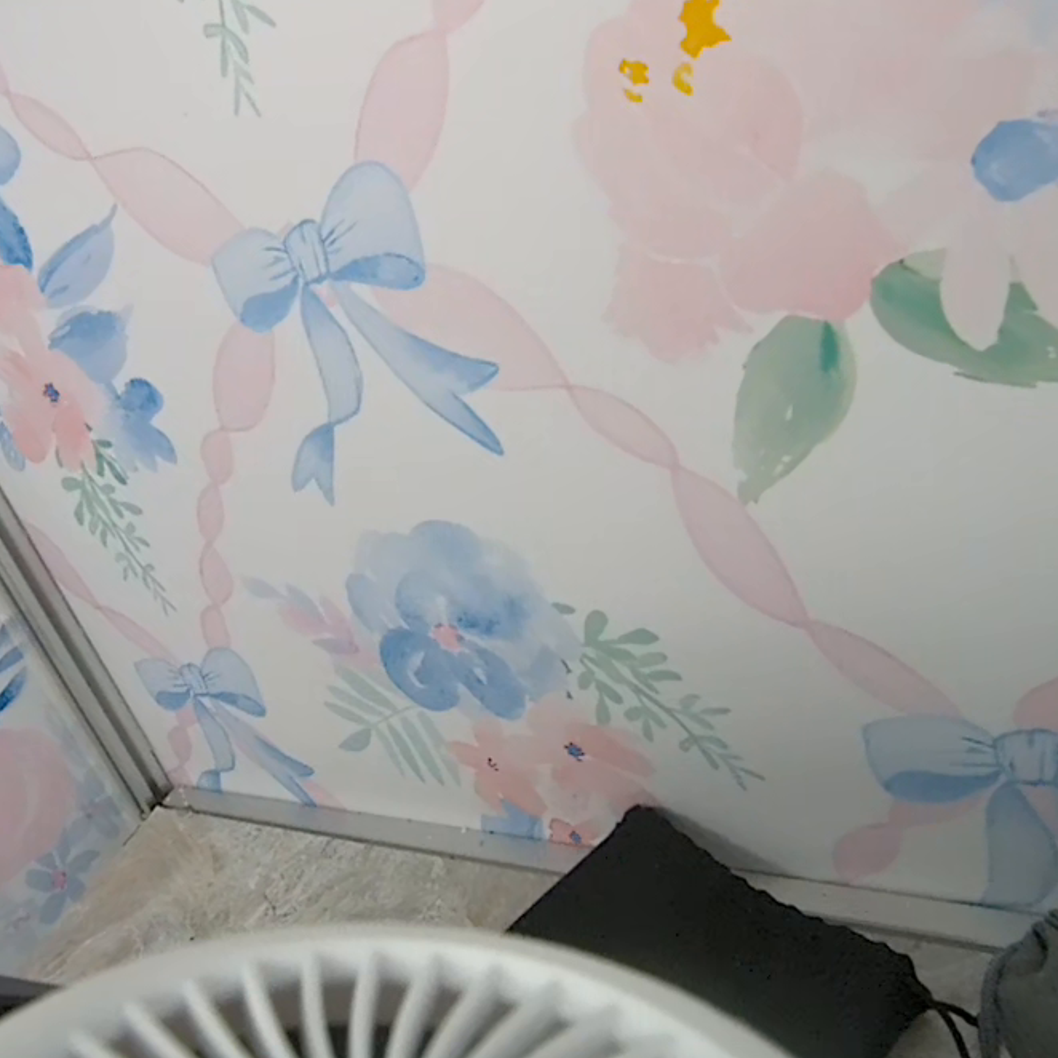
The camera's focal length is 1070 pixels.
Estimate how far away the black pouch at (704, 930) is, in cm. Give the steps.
True size ≈ 18.7 cm
Edges: (575, 866), (903, 1030)
Size in pixels = √((903 − 575)² + (1030 − 866)²) = 367 px
Distance = focal length × true size ÷ size in pixels = 1070 × 18.7 ÷ 367 = 54.5 cm
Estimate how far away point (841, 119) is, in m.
0.371
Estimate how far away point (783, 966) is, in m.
0.542
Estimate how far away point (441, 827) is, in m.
0.748
